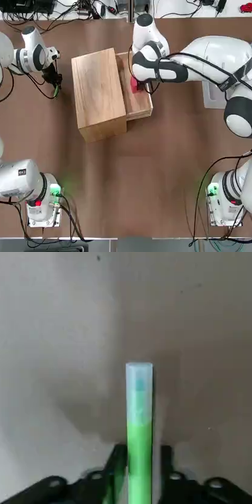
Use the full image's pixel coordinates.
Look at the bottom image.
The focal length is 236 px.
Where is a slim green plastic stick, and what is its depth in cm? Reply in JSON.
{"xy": [140, 469], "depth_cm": 13.8}
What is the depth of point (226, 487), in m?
0.100
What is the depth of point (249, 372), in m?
0.140
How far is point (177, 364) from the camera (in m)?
0.136
